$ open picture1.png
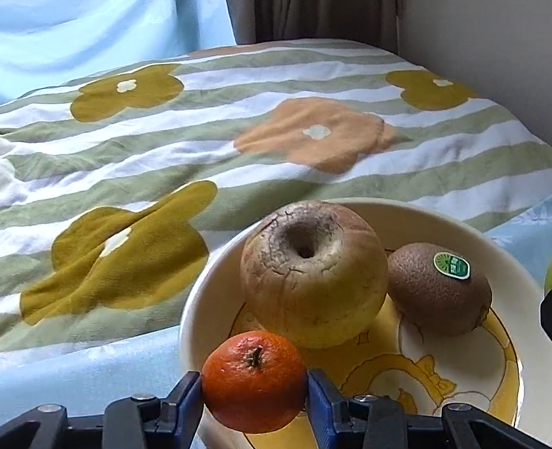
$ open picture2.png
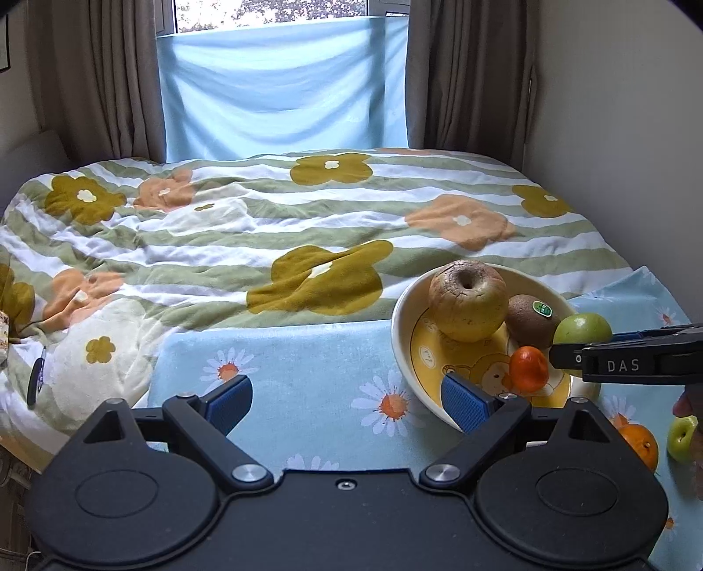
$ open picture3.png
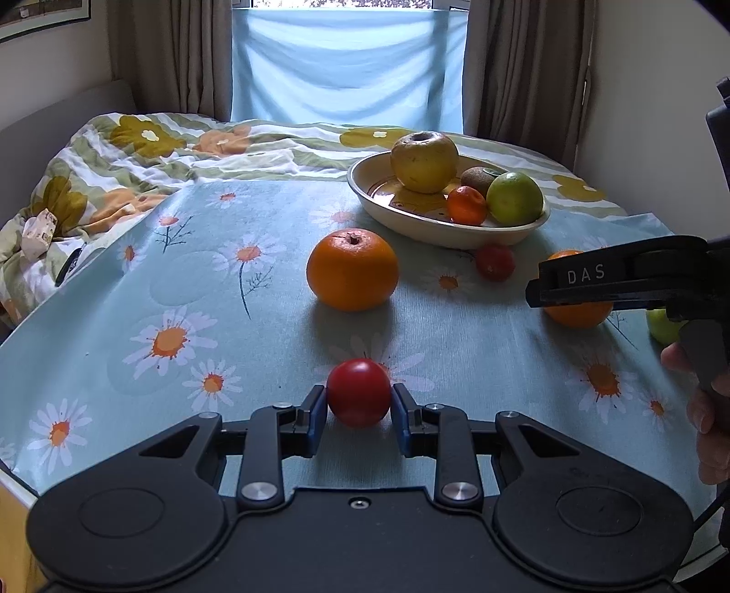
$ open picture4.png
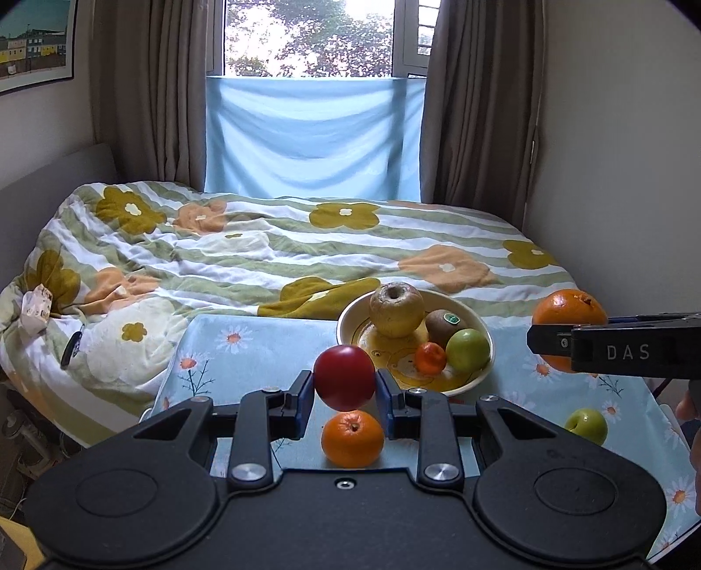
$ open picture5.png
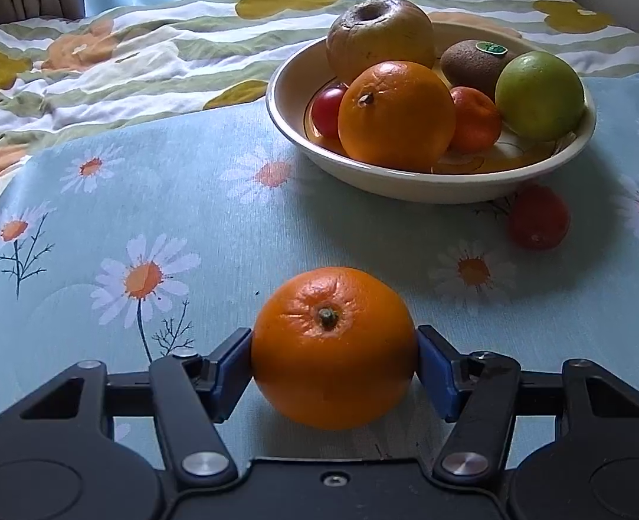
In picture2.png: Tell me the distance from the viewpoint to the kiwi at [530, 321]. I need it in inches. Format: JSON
{"answer_in": 10.5}
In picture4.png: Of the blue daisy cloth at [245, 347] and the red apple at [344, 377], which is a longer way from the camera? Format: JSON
{"answer": "blue daisy cloth"}
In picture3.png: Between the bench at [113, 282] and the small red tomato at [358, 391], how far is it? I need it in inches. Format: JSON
{"answer_in": 9.5}
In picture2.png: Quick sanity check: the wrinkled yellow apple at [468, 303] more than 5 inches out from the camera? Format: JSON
{"answer": true}
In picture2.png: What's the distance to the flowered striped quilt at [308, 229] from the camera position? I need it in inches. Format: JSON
{"answer_in": 31.0}
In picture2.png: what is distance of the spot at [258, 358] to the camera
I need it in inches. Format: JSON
{"answer_in": 11.3}
